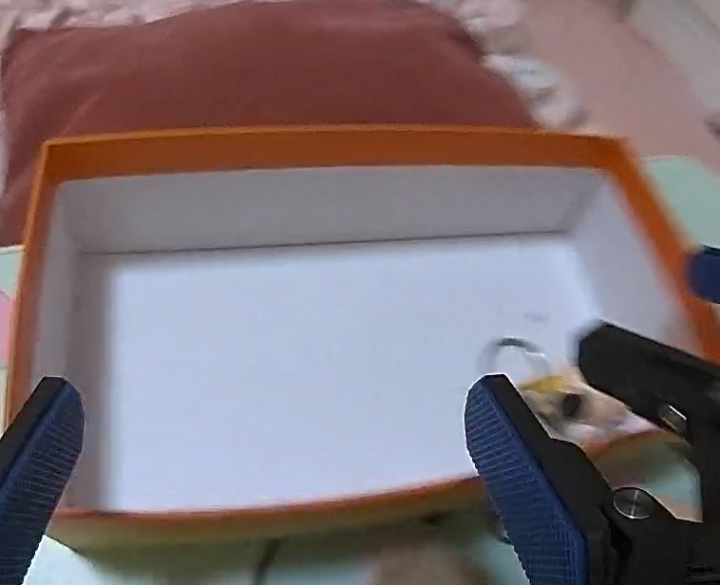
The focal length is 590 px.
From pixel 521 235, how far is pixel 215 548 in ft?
0.644

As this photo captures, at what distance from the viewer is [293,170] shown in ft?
0.685

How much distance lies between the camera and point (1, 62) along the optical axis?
0.354 m

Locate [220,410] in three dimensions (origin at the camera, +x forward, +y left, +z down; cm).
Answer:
(20.4, 4.9, 4.3)

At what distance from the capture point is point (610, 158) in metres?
0.242

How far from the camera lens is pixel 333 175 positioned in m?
0.216

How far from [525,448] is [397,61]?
0.919 ft

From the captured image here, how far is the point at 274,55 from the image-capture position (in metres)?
0.299

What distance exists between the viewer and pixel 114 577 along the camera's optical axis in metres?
0.165

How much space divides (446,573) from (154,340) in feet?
0.442

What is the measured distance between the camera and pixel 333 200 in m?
0.227

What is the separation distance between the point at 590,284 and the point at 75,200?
0.745 feet

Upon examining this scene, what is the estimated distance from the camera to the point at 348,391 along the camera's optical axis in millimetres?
218

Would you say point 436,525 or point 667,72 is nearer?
point 436,525

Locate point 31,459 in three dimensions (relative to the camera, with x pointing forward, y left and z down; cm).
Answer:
(8.2, 5.2, 2.9)

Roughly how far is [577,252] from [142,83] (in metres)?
0.237

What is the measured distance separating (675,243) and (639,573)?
7.10 inches

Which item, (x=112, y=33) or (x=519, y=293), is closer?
(x=519, y=293)

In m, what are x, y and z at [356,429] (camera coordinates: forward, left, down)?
(0.211, 0.000, 0.050)

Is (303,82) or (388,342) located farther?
(303,82)

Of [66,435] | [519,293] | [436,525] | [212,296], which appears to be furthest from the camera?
[519,293]

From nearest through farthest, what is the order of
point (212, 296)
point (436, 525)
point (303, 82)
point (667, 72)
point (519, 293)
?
point (436, 525) → point (212, 296) → point (519, 293) → point (303, 82) → point (667, 72)

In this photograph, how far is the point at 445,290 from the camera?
0.252 metres
